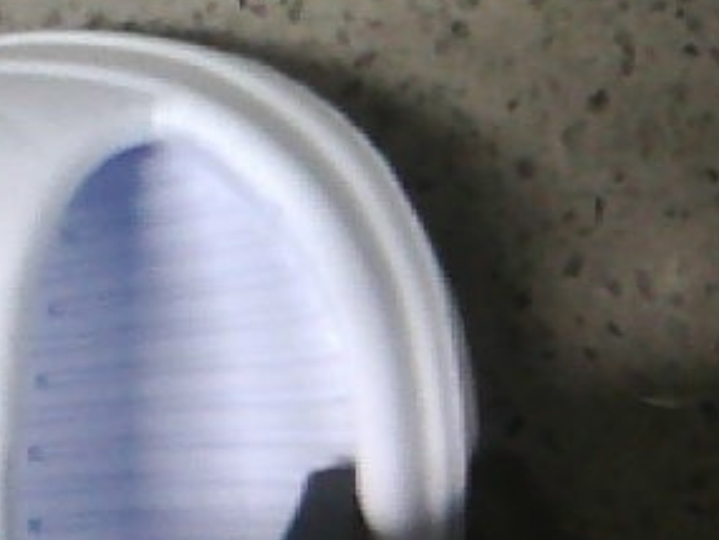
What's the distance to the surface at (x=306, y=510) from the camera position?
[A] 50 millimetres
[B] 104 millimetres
B
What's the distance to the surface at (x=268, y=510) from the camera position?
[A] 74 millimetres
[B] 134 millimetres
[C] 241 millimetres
B
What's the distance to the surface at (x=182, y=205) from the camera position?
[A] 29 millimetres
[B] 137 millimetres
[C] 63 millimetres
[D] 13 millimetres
B
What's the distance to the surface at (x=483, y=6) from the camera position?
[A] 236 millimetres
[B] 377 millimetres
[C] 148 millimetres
C
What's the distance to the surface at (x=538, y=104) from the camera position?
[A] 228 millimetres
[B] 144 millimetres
B
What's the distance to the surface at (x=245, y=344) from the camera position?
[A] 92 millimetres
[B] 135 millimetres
B
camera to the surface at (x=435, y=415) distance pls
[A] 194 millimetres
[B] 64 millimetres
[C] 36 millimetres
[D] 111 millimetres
D
